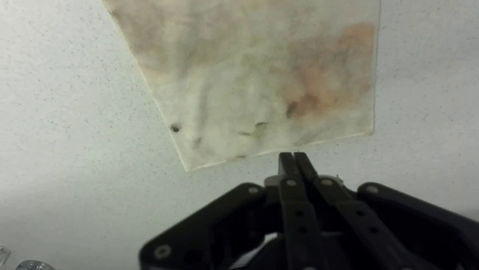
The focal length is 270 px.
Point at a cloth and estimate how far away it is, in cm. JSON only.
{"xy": [240, 74], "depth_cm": 35.1}
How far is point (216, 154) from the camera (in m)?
0.428
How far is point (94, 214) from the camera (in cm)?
51.3
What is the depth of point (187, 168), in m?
0.443
